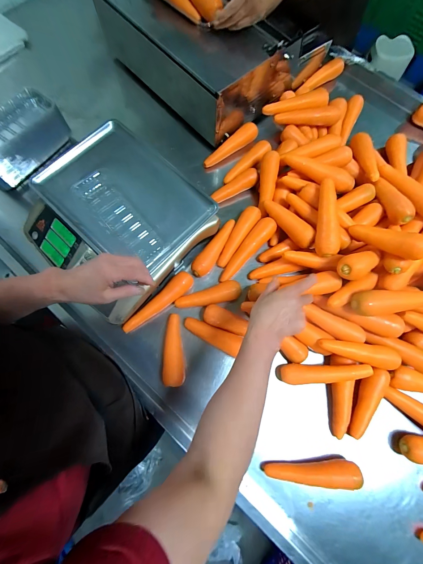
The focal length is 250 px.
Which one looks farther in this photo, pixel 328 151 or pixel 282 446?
pixel 328 151

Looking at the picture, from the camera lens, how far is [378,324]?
20.18 inches

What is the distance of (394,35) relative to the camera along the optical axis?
68.23 inches

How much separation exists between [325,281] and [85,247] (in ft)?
1.675

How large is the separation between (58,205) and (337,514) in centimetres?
82.5

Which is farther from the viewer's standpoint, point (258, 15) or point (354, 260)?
point (258, 15)

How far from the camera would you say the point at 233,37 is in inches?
22.77

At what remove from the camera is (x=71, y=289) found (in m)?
0.354

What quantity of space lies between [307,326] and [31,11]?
46.95 inches

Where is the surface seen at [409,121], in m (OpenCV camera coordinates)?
(0.605, -0.490, 0.753)

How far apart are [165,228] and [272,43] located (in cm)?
49.5

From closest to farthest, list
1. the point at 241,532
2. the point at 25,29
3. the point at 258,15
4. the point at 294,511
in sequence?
the point at 294,511, the point at 258,15, the point at 25,29, the point at 241,532

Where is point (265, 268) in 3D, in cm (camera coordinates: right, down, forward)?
(12.8, -3.2, 58.9)

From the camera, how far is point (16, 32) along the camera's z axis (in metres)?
0.735

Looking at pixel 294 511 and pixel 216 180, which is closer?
pixel 294 511

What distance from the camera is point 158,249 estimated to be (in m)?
0.496

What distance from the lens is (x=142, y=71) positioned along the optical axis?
0.712 meters

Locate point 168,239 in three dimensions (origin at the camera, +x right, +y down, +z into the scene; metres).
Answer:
(-0.087, -0.086, 0.501)

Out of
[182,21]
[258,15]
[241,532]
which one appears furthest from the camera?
[241,532]

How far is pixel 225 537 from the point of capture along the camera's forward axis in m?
1.045

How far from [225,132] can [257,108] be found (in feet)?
0.407

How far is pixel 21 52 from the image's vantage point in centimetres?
74.5

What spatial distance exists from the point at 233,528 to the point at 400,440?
0.994 metres
